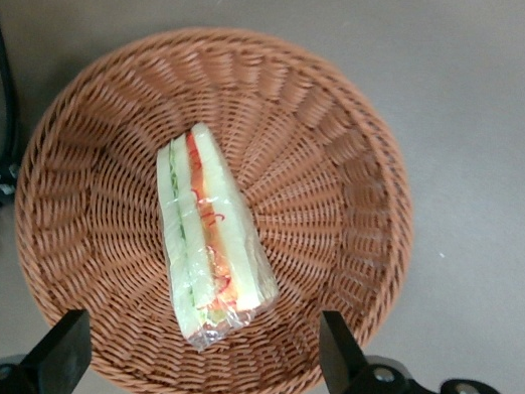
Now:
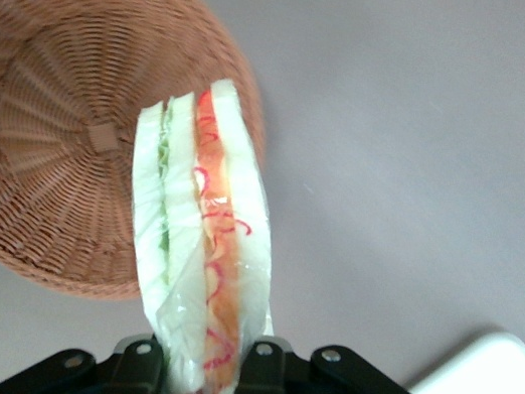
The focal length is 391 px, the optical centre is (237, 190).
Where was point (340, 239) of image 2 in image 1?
[479, 306]
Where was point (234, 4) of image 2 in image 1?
[348, 63]
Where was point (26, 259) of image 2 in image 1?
[137, 372]
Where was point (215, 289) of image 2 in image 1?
moved
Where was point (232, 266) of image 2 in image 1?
moved
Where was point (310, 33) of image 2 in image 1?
[433, 86]
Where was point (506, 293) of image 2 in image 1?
out of view
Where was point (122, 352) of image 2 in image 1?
on the gripper
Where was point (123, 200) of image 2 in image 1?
hidden
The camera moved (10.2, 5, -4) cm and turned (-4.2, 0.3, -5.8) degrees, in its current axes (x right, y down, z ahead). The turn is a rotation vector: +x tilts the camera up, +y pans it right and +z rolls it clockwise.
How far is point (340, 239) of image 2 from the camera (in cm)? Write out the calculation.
In image 1: (479, 306)
Lens distortion: small
With the camera's turn undone = (479, 306) rotated by (4.2, -0.3, 5.8) degrees = (460, 298)
Parallax in x = 460 - 340 = 120 px
Pixels from centre = 460 - 237 = 223 px
Depth = (focal length * move right - pixels from centre * move ahead) / parallax = (391 * 10.2 - 223 * (-4)) / 120 = (3988.2 - (-892)) / 120 = 4880.2 / 120 = 40.7 cm
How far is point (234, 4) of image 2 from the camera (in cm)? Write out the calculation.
In image 1: (348, 63)
Lens distortion: small
With the camera's turn undone = (348, 63) rotated by (4.2, -0.3, 5.8) degrees = (363, 43)
Parallax in x = 363 - 234 = 129 px
Pixels from centre = 363 - 237 = 126 px
Depth = (focal length * move right - pixels from centre * move ahead) / parallax = (391 * 10.2 - 126 * (-4)) / 129 = (3988.2 - (-504)) / 129 = 4492.2 / 129 = 34.8 cm
